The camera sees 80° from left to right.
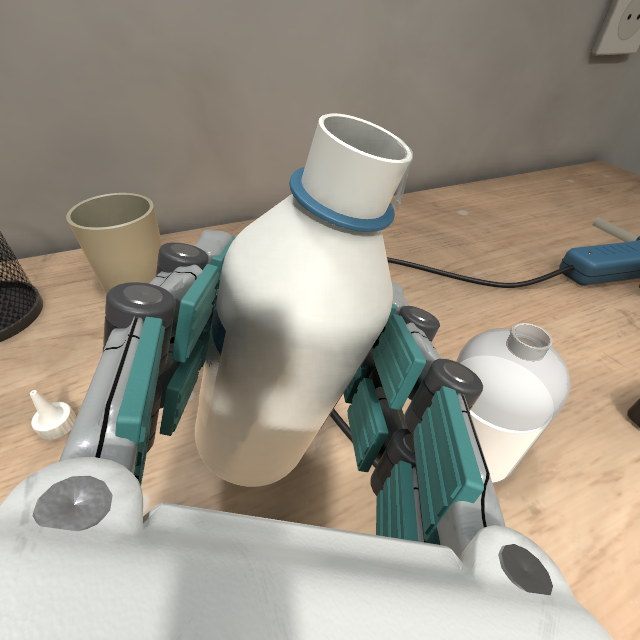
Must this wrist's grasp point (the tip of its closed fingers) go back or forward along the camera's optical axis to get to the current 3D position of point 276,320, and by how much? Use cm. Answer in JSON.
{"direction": "back", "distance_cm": 4.3}

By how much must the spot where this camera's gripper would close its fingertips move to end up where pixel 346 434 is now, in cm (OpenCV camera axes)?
(2.9, 7.2, 10.3)

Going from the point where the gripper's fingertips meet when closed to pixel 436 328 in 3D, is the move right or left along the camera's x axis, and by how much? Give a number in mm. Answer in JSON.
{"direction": "right", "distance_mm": 51}

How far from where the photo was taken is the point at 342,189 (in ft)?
0.30

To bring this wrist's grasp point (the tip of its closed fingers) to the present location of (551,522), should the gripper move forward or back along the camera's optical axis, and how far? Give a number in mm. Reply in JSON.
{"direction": "forward", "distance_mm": 69}

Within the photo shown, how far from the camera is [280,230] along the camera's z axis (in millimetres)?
105

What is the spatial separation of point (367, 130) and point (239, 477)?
0.490ft

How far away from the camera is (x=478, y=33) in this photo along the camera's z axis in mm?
450

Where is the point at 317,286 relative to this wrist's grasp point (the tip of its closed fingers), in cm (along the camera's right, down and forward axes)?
(1.1, -1.2, -4.6)

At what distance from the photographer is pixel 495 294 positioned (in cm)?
37.6

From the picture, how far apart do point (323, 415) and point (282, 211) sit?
0.264ft

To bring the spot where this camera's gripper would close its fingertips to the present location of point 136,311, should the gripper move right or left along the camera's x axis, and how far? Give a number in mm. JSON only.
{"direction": "left", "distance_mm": 29}

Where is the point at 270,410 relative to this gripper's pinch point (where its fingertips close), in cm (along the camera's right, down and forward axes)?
(-0.6, 2.8, -1.6)

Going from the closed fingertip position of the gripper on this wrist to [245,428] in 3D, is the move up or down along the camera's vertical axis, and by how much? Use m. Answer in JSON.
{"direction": "down", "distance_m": 0.038}

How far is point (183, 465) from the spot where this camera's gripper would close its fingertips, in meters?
0.14

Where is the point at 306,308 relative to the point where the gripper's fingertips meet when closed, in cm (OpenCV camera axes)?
(0.8, -0.6, -4.5)

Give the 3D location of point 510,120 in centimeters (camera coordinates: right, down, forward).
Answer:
(27.4, -28.6, 54.8)

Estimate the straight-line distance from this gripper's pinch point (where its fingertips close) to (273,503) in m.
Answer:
0.13

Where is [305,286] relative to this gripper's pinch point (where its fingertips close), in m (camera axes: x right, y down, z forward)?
(0.007, -0.012, -0.046)

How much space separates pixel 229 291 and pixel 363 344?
43 mm
